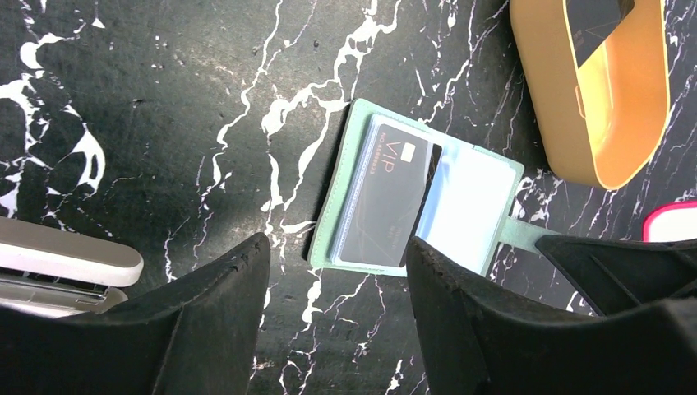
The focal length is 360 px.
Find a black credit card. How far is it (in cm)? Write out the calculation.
Location: (400, 169)
Endpoints: (368, 263), (410, 133)
Size in the image = √((410 − 368)² + (263 − 133)²) = 137 px
Real size ≈ 8.6 cm
Depth = focal length × real size ÷ size in the image = 360 × 8.6 ÷ 137 = 22.6 cm
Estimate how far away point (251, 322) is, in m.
0.118
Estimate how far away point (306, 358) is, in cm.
23.7
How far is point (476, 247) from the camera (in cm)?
27.4
